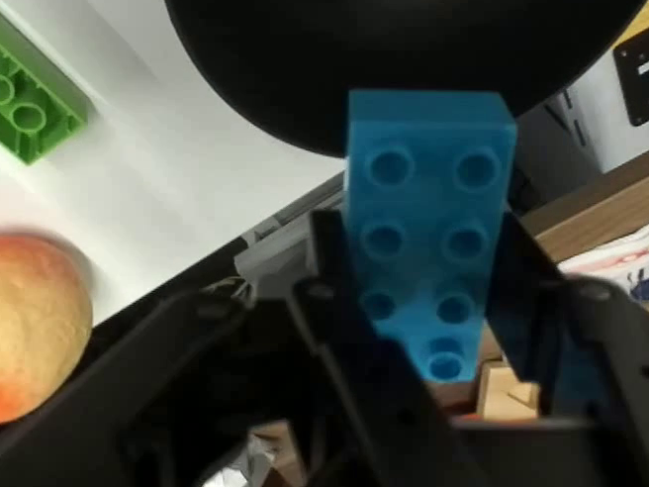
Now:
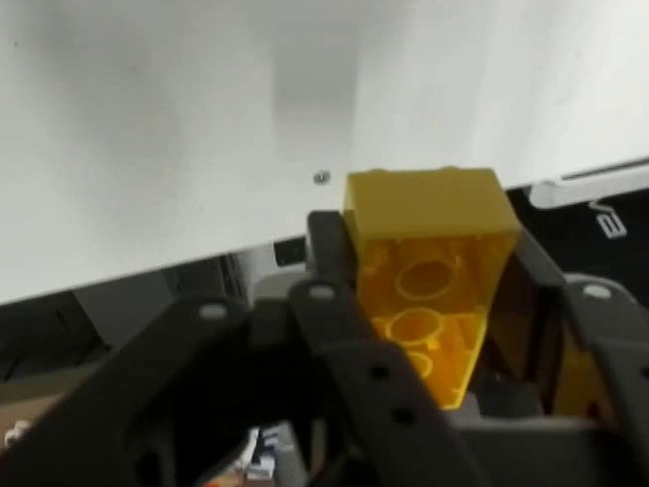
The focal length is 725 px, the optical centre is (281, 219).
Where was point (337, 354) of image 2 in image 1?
on the gripper
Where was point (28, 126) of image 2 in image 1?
out of view
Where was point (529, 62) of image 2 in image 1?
out of view
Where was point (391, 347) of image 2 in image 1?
on the gripper
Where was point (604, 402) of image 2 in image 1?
on the gripper
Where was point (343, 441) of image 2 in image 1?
on the gripper
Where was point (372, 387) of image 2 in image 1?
on the gripper
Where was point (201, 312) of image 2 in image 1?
on the gripper
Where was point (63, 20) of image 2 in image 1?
out of view
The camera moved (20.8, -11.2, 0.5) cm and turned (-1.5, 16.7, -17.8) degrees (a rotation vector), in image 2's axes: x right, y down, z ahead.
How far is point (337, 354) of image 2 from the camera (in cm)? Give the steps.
In image 1: it moves with the camera, so can't triangulate
Depth by eye: about 10.0 cm
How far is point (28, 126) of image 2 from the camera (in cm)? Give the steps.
In image 1: out of view, so can't triangulate
Depth by eye: about 27.6 cm
